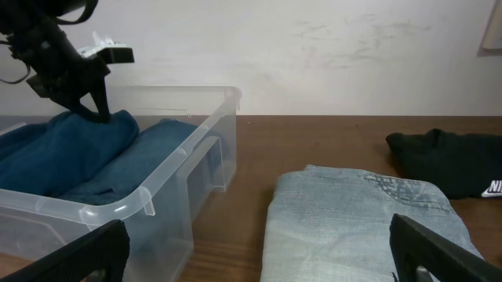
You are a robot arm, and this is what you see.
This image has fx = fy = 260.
What forward distance along the gripper's pointing direction separates the fingertips from the teal garment at (56, 152) in cm? No need to be exact. Just the number.
=> 23
Left/right offset of the grey jeans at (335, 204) with respect to the end effector in cm? No need to be exact.
=> right by 9
distance left right from fingers to the teal garment at (56, 152) in cm? No need to be exact.
=> left by 26
gripper pushed 7.5 cm where it points... still short of the grey jeans?
=> Yes
Which way is the container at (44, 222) from the gripper, left or right?
=> left
What is the depth gap between the gripper fingertips and the container, along the approach direction only in cm? No need to be exact. Just the number.
=> 8
